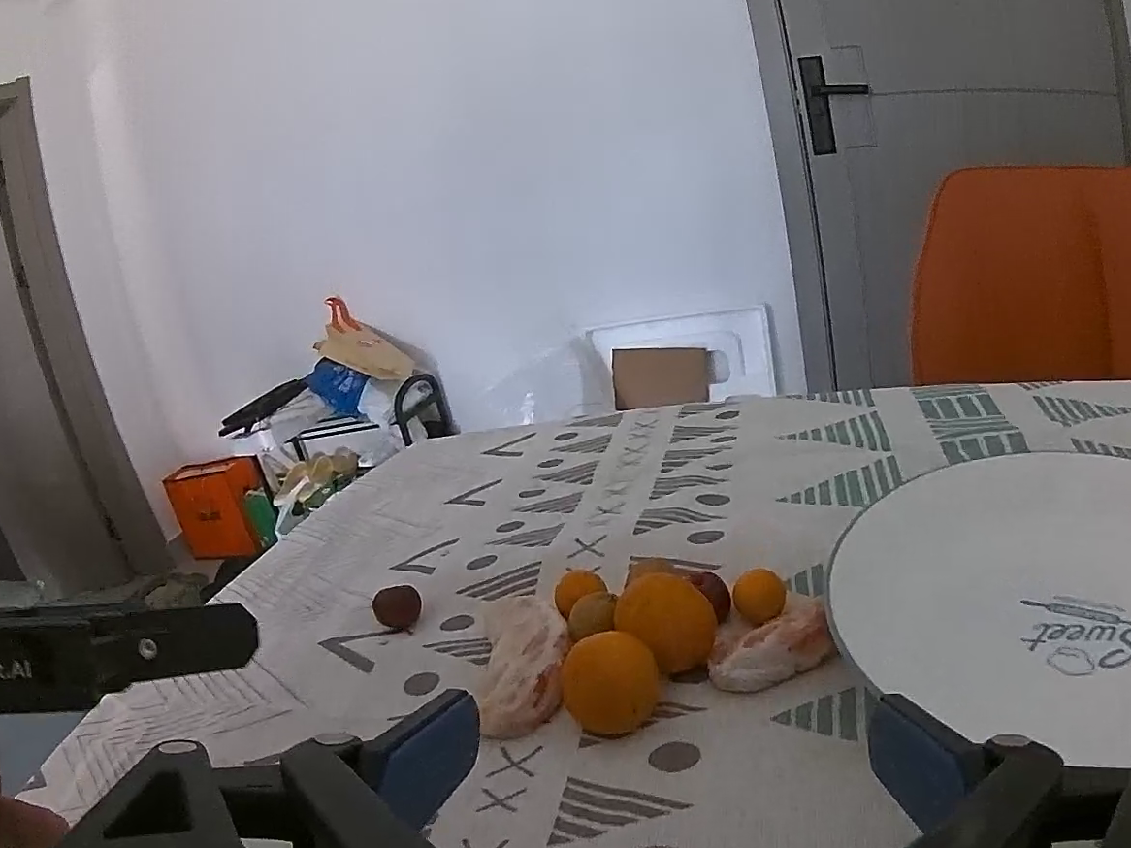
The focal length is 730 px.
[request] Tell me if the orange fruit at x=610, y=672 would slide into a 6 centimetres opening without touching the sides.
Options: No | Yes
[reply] Yes
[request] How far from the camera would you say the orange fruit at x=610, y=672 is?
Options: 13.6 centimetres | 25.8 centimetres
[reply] 25.8 centimetres
